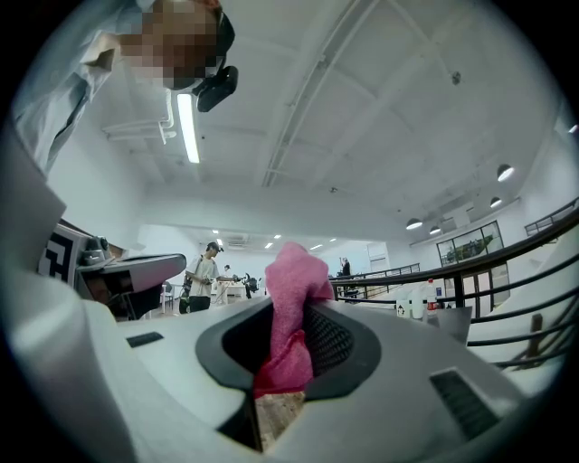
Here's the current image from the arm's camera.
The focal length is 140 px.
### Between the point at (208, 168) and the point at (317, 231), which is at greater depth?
the point at (317, 231)

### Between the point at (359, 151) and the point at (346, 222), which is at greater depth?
the point at (346, 222)

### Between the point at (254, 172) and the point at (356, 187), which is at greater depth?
the point at (356, 187)

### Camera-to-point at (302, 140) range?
about 2.44 m

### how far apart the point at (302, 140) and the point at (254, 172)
about 1.33 m

